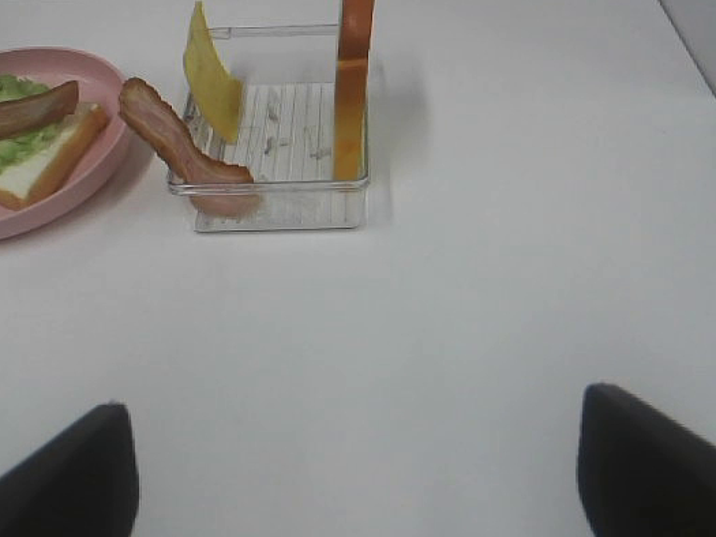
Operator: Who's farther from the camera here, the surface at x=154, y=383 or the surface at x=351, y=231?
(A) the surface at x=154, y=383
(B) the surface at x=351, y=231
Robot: B
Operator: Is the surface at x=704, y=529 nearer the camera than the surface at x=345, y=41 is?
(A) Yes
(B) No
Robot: A
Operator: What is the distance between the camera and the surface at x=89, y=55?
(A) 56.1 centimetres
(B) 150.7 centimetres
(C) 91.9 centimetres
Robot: A
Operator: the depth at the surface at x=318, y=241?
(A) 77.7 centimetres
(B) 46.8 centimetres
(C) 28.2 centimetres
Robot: B
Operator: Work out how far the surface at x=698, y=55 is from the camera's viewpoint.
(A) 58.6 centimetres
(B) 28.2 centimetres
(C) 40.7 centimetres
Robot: A
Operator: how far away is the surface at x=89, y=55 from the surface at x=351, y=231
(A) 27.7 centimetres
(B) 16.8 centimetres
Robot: A
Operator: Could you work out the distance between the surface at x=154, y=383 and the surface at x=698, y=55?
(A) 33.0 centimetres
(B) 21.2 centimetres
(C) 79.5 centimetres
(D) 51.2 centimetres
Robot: D
